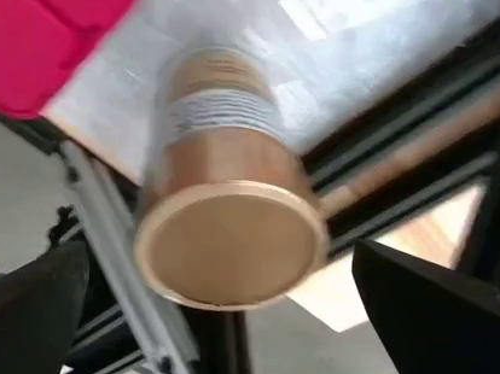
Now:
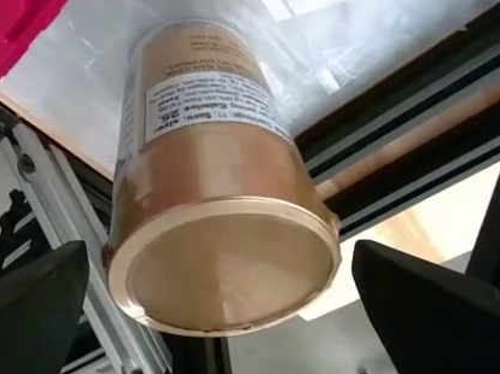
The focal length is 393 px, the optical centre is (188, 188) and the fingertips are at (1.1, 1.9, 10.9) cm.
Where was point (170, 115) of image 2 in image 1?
[185, 123]
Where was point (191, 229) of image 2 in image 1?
[199, 208]
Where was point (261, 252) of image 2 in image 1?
[259, 230]
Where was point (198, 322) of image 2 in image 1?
[211, 296]
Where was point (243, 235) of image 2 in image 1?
[241, 214]
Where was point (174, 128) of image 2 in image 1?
[187, 133]
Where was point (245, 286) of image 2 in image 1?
[249, 262]
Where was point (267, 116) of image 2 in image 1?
[266, 122]
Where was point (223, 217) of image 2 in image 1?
[224, 197]
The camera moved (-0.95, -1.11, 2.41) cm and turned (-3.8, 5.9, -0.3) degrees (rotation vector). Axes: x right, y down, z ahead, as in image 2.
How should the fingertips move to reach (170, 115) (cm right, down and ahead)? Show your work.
In image 1: (185, 123)
Lens distortion: small
Corrected for the turn = (185, 123) rotated by (3.8, -5.9, 0.3) degrees = (144, 95)
Shift in x = 144 − 170 = -26 px
Pixels from centre = 144 − 188 = -44 px
Depth = (focal length × move right − pixels from centre × move ahead) ÷ shift = (393 × (-0.95) − (-44) × 2.41) ÷ (-26) = (-373.35 − (-106.04)) ÷ (-26) = -267.31 ÷ (-26) = 10.3 cm
Right of the camera = (x − centre x) × depth ÷ focal length = (170 − 188) × 10.3 ÷ 393 = -0.5 cm
Down from the camera = (y − centre y) × depth ÷ focal length = (115 − 188) × 10.3 ÷ 393 = -1.9 cm
From the fingertips = (right, down, depth) − fingertips = (-0.5, -1.9, 10.3) − (1.1, 1.9, 10.9) = (-1.6, -3.8, -0.6) cm
Between the fingers? no
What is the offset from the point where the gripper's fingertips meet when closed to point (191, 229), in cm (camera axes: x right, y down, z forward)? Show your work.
In image 1: (199, 208)
Lens distortion: small
Corrected for the turn = (199, 208) rotated by (3.8, -5.9, 0.3) degrees = (158, 182)
Shift in y = 182 − 229 = -47 px
Pixels from centre = 182 − 188 = -6 px
Depth = (focal length × move down − pixels from centre × move ahead) ÷ shift = (393 × (-1.11) − (-6) × 2.41) ÷ (-47) = (-436.23 − (-14.46)) ÷ (-47) = -421.77 ÷ (-47) = 9.0 cm
Right of the camera = (x − centre x) × depth ÷ focal length = (191 − 188) × 9.0 ÷ 393 = 0.1 cm
Down from the camera = (y − centre y) × depth ÷ focal length = (229 − 188) × 9.0 ÷ 393 = 0.9 cm
From the fingertips = (right, down, depth) − fingertips = (0.1, 0.9, 9.0) − (1.1, 1.9, 10.9) = (-1.0, -1.0, -1.9) cm
Between the fingers? maybe
